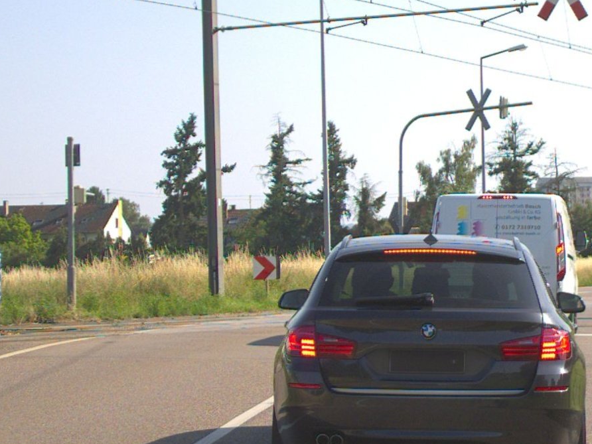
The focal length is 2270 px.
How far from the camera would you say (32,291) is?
40973mm

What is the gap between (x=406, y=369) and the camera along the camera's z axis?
41.4ft

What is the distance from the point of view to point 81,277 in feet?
150

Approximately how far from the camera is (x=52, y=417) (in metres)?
17.9

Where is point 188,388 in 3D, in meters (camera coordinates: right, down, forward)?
(-0.99, 1.53, 21.03)

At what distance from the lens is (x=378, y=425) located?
1253cm

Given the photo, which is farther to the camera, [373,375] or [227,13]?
[227,13]

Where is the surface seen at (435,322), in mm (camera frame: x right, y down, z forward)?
(771, 550, 12523)

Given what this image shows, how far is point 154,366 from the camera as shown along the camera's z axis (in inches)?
949

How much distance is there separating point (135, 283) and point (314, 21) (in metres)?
6.42

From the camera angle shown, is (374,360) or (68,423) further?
(68,423)

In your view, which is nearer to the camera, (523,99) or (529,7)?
(529,7)

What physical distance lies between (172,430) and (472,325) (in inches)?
191

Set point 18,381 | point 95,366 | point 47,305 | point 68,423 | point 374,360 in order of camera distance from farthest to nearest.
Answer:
point 47,305, point 95,366, point 18,381, point 68,423, point 374,360

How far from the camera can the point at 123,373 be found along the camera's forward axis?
22980 millimetres

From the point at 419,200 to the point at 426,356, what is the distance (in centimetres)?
5510

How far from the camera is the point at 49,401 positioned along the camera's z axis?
1934 cm

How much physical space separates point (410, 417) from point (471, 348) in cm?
51

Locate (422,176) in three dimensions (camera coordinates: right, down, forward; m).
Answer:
(3.76, -1.35, 67.56)

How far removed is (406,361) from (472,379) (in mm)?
461

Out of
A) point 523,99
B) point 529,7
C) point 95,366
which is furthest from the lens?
point 523,99

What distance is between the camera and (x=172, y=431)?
16814 mm

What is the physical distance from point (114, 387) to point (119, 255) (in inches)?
1034
